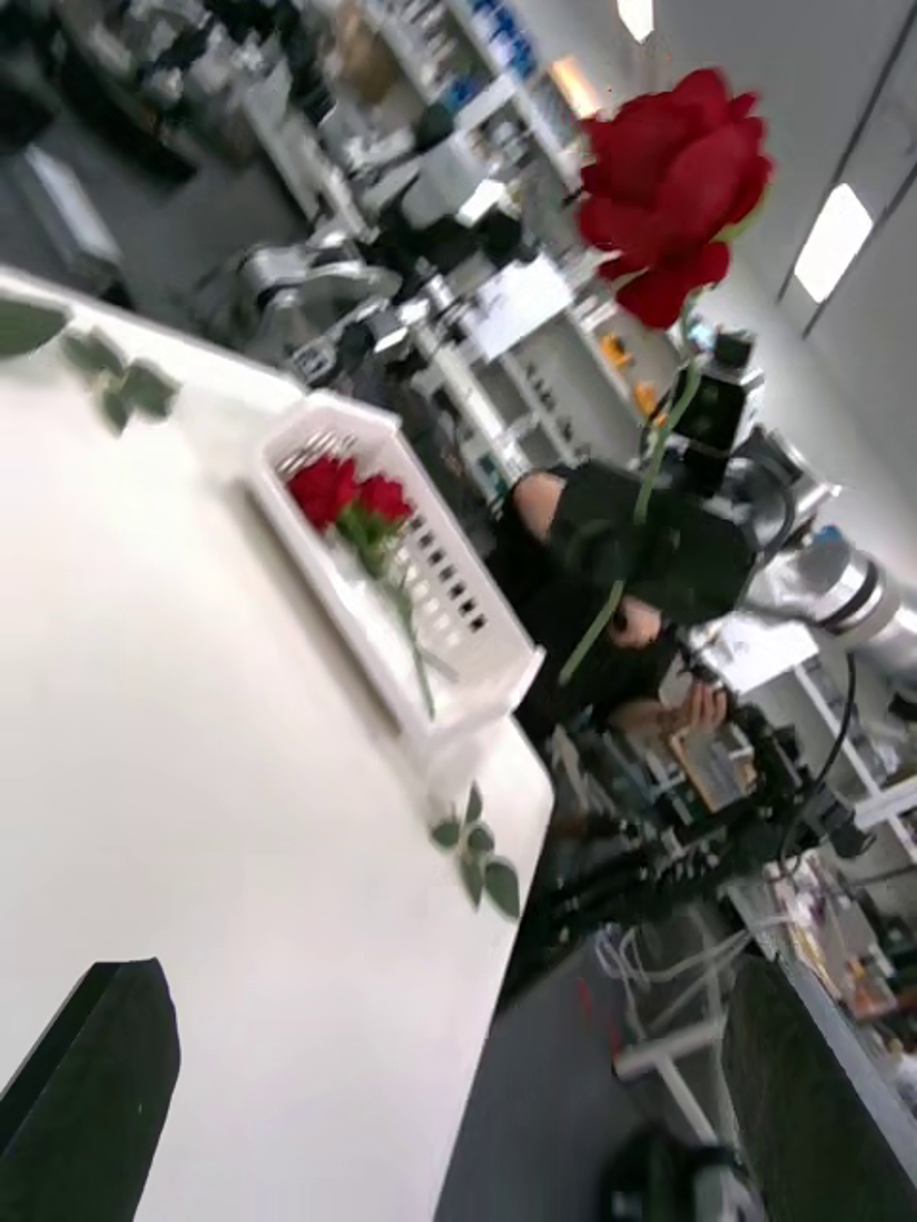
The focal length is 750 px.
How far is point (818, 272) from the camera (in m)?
4.491
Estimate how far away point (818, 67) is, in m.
3.425
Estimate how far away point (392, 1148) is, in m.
0.439
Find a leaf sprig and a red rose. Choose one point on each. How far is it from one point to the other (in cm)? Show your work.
Leaf sprig: pixel (469, 837), depth ≈ 74.7 cm
Red rose: pixel (325, 489), depth ≈ 77.7 cm
Gap in the image plane ≈ 38.2 cm
Depth gap = 77.7 − 74.7 = 3.0 cm
Total distance = √(gap in the image plane² + depth gap²) = √(38.2² + 3.0²) = 38.3 cm
